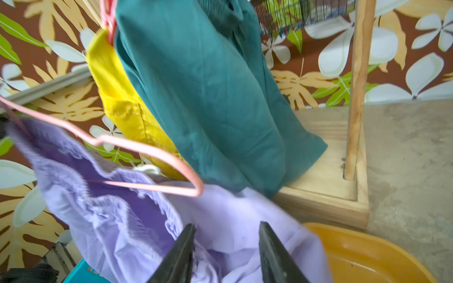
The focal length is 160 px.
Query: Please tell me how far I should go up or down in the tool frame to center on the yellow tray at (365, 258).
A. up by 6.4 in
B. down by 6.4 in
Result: B. down by 6.4 in
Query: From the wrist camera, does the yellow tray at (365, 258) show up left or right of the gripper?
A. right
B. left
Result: A. right
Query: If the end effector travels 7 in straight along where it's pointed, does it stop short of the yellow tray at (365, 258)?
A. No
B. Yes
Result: A. No
